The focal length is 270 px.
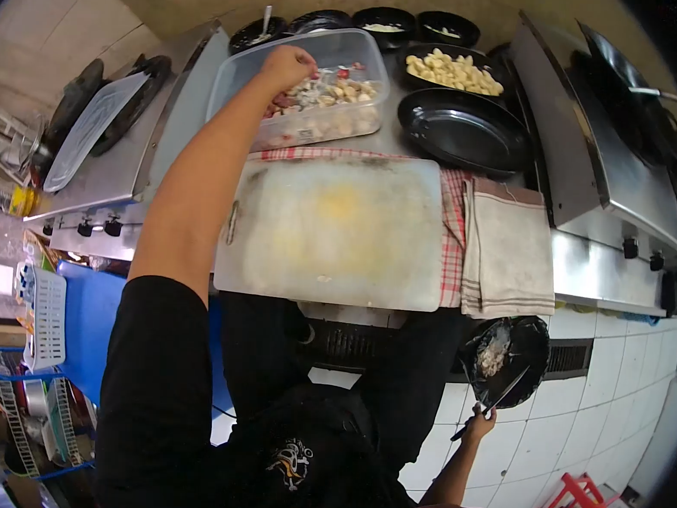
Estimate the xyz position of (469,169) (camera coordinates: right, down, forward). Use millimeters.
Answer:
(212, -135, 371)

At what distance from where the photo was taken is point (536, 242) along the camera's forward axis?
332 millimetres

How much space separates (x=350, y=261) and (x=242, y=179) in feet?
0.745

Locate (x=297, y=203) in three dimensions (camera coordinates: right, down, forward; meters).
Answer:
(-0.062, -0.077, 0.395)

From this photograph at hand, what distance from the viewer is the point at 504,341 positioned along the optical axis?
837 millimetres

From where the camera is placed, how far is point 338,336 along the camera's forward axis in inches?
40.41

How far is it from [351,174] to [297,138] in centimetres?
10.7

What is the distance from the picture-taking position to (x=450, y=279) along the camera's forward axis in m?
0.353

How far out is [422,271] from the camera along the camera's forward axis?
35.8 cm

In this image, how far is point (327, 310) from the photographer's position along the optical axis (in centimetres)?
103.9

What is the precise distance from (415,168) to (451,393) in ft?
3.004

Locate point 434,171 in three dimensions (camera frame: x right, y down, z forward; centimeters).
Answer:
(15.0, -12.7, 37.5)

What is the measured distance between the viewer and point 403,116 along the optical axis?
363 mm

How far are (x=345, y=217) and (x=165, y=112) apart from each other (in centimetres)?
33.7

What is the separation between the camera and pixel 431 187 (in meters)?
0.369

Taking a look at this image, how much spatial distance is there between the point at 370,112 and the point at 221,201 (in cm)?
29.0

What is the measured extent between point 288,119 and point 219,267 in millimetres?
278

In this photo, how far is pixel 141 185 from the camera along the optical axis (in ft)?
0.946
